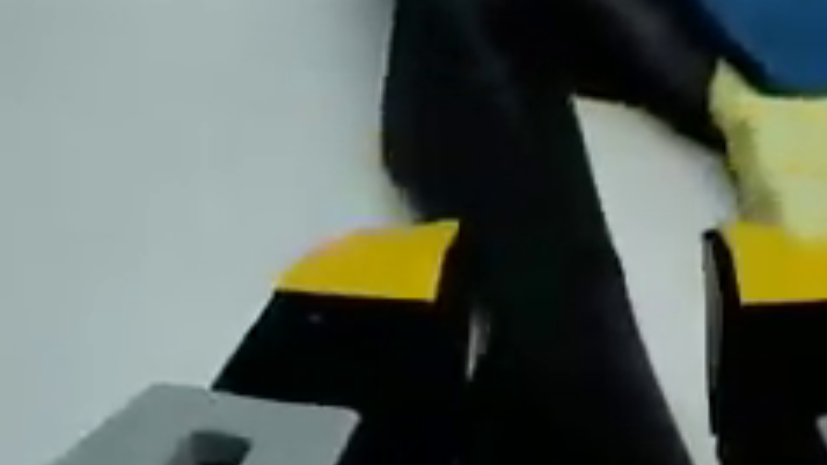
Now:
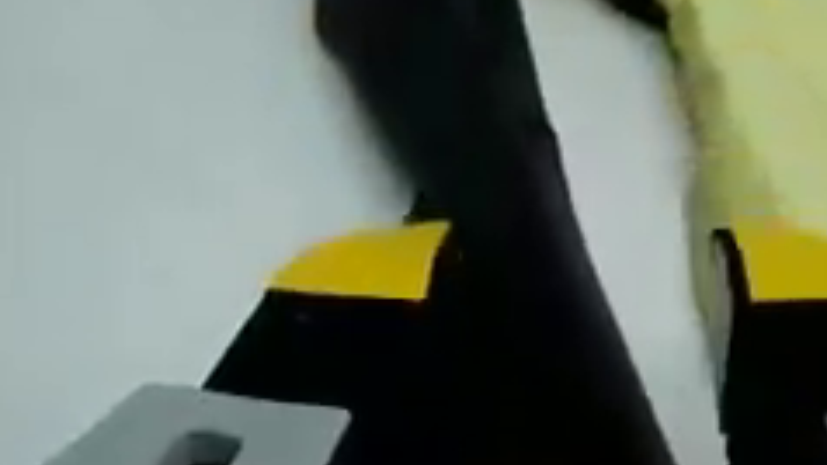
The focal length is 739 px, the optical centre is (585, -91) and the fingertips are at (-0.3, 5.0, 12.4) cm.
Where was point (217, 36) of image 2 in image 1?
[280, 166]
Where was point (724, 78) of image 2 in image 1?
[780, 198]
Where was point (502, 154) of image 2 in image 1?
[564, 278]
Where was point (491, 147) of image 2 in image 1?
[554, 271]
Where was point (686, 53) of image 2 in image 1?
[743, 175]
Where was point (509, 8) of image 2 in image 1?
[569, 136]
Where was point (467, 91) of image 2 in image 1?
[527, 220]
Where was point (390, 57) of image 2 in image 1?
[449, 185]
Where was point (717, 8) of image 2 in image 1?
[772, 127]
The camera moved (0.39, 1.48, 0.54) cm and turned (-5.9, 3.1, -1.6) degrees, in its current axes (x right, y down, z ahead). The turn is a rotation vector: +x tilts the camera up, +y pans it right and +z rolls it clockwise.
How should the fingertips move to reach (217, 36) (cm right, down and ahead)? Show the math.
In image 1: (280, 166)
Lens distortion: too large to triangulate
Depth: about 16.9 cm
Right of the camera: about -9.4 cm
Down from the camera: about 3.2 cm
Offset = (right, down, depth) - fingertips = (-9.4, 3.2, 16.9) - (-0.3, 5.0, 12.4) = (-9.1, -1.8, 4.5) cm
Would closing now pinch that exact spot? no
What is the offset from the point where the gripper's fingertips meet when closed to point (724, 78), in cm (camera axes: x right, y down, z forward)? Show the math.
In image 1: (780, 198)
Lens distortion: too large to triangulate
Depth: about 18.2 cm
Right of the camera: about 3.5 cm
Down from the camera: about 4.3 cm
Offset = (right, down, depth) - fingertips = (3.5, 4.3, 18.2) - (-0.3, 5.0, 12.4) = (3.8, -0.7, 5.8) cm
Would closing now pinch that exact spot? no
